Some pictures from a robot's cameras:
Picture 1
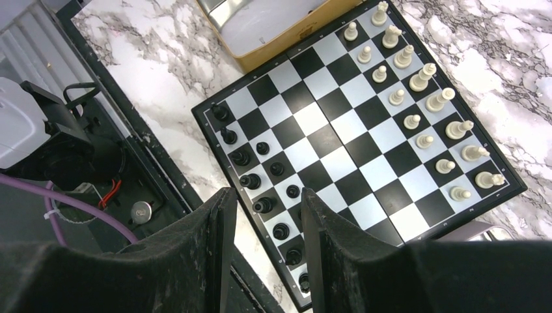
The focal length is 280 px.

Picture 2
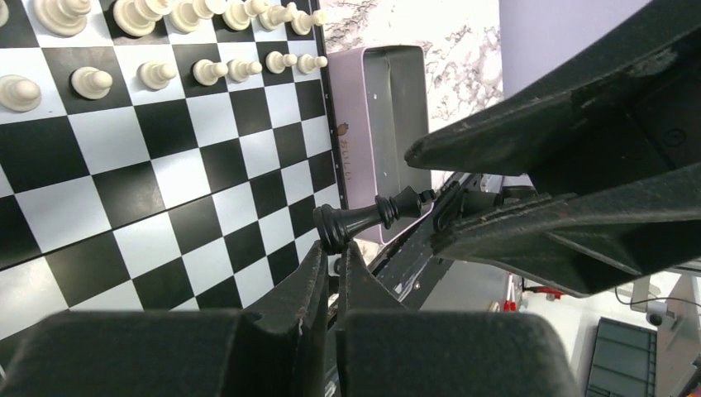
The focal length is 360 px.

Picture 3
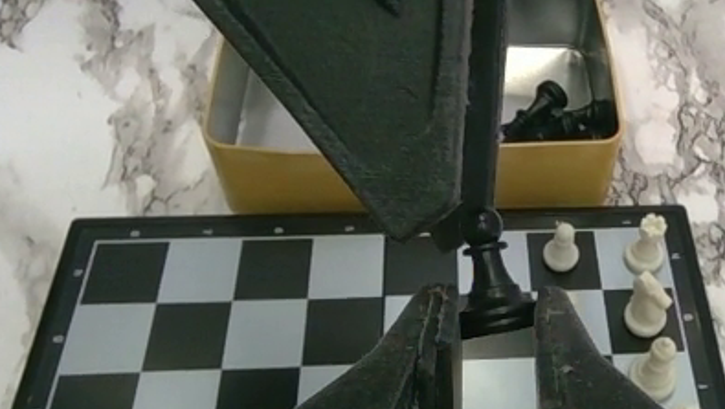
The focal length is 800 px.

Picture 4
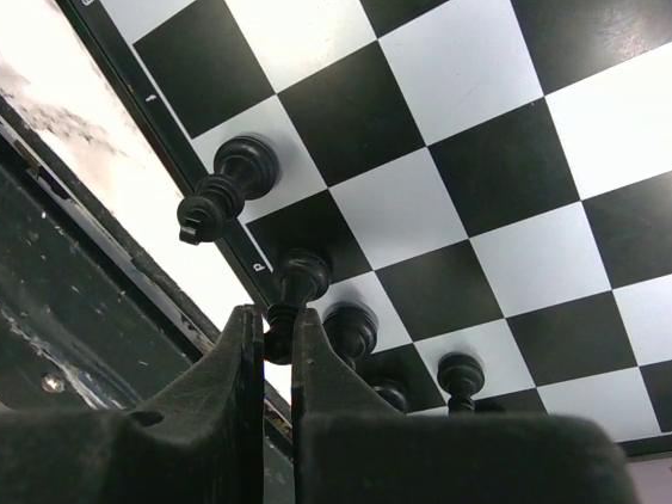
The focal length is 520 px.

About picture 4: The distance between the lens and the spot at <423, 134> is 14 centimetres.
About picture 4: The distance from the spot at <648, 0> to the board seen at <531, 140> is 4 centimetres.
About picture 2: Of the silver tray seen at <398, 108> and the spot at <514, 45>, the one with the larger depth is the spot at <514, 45>.
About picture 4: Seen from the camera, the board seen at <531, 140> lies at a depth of 14 centimetres.
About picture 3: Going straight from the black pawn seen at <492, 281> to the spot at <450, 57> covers 4 centimetres.
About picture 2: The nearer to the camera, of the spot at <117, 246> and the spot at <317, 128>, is the spot at <117, 246>.
